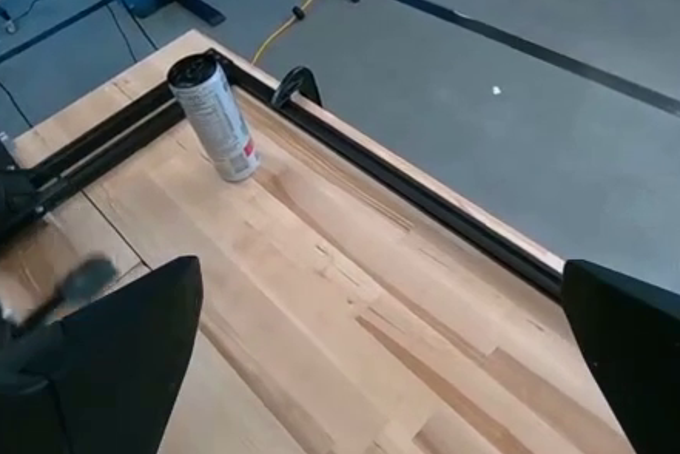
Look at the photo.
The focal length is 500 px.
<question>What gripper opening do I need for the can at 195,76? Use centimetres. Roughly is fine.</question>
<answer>6 centimetres.</answer>
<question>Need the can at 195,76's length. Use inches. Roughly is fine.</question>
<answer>6 inches.</answer>
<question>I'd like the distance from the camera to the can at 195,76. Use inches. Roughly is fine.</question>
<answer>21 inches.</answer>
